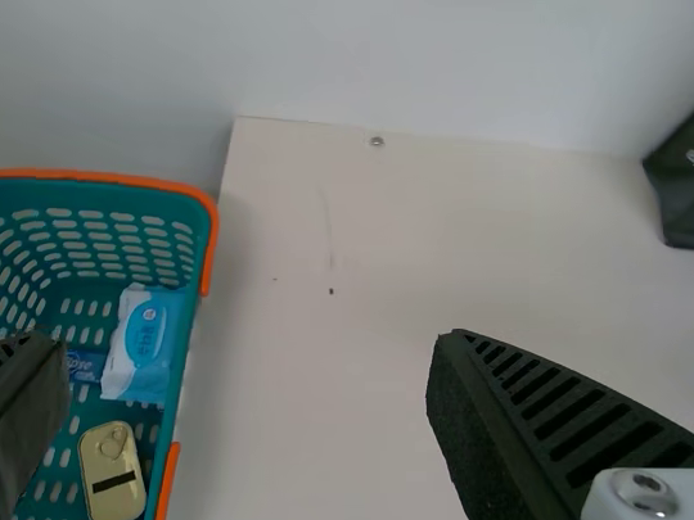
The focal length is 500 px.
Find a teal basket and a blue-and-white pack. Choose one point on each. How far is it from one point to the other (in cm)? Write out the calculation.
Teal basket: pixel (23, 249), depth ~ 55.9 cm
Blue-and-white pack: pixel (135, 372), depth ~ 54.7 cm
Gap in the image plane ~ 18.8 cm
Depth gap = 55.9 - 54.7 = 1.2 cm
Straight-line distance = sqrt(gap in the image plane**2 + depth gap**2) = sqrt(18.8**2 + 1.2**2) = 18.8 cm
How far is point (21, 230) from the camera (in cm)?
54.0
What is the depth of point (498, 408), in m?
0.088
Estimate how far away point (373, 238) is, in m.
0.526
